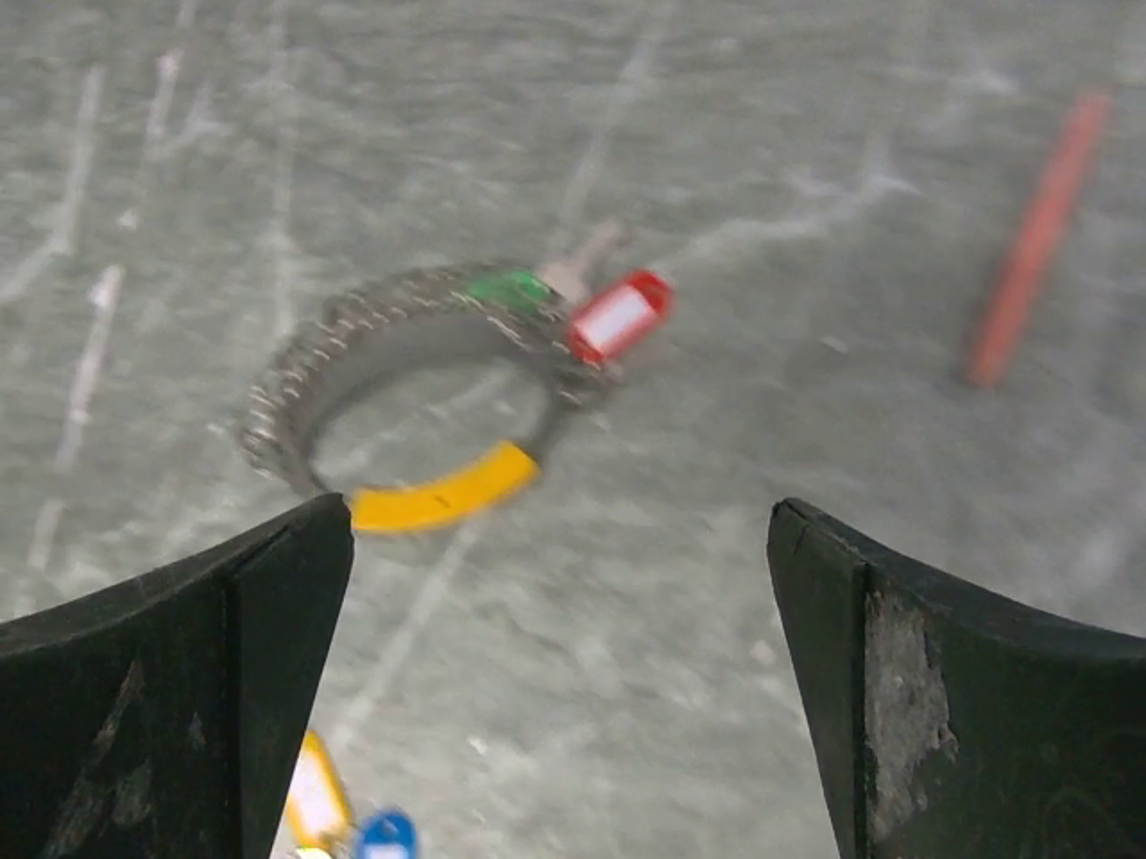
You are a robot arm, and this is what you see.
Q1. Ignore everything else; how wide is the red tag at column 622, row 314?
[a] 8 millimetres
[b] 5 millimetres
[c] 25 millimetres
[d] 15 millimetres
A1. [c]

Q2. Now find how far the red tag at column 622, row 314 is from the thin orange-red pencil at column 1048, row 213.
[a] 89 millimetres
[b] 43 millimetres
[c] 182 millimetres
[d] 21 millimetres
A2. [c]

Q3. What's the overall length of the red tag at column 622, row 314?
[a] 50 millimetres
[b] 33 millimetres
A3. [a]

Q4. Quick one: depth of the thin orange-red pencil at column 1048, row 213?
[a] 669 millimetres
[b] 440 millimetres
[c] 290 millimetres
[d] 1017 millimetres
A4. [c]

